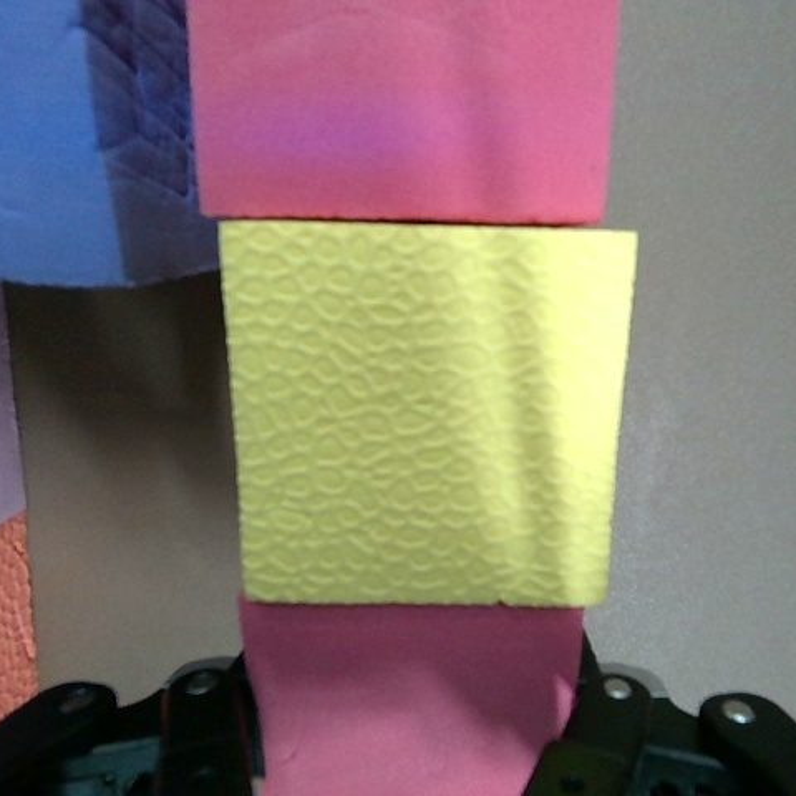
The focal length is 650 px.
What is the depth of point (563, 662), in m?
0.109
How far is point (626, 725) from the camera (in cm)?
10.3
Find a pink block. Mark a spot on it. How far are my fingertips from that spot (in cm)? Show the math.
Where the fingertips would meet: at (429, 648), depth: about 16.4 cm
Pink block: at (405, 715), depth: about 11.2 cm
Ahead = object depth - fingertip depth = 11.2 - 16.4 = -5.2 cm
Right of the fingertips: about -0.1 cm
Down from the fingertips: about -0.8 cm
Straight-line distance = sqrt(ahead^2 + right^2 + down^2) = sqrt((-5.2)^2 + (-0.1)^2 + (-0.8)^2) = 5.3 cm
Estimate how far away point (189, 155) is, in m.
0.107
